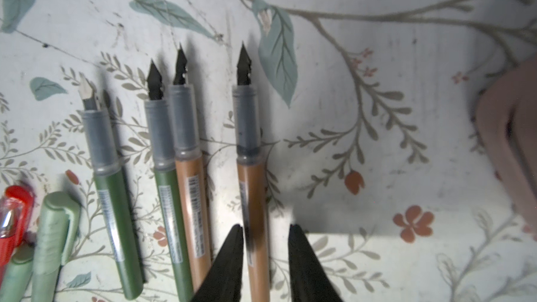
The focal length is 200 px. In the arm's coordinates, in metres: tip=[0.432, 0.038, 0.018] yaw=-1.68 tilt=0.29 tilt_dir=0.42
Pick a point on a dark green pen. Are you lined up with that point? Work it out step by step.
Dark green pen: pixel (107, 170)
Where the gripper would land: (270, 235)
Error right in the image ~ -0.081 m
Error up in the image ~ 0.027 m
Image right, in the arm's axes = (cos(yaw), sin(yaw)) = (cos(-1.68), sin(-1.68)) = (-0.109, -0.994)
Image up, in the arm's axes = (-sin(yaw), cos(yaw)) = (0.994, -0.109)
Move = error right * image right + error up * image up = -0.081 * (-0.109, -0.994) + 0.027 * (0.994, -0.109) = (0.036, 0.078) m
Goal = tip + move = (0.432, 0.038) + (0.036, 0.078) = (0.468, 0.116) m
Distance to move = sqrt(0.036**2 + 0.078**2) = 0.086 m
Lined up (within 0.02 m)? 0.086 >= 0.02, so no
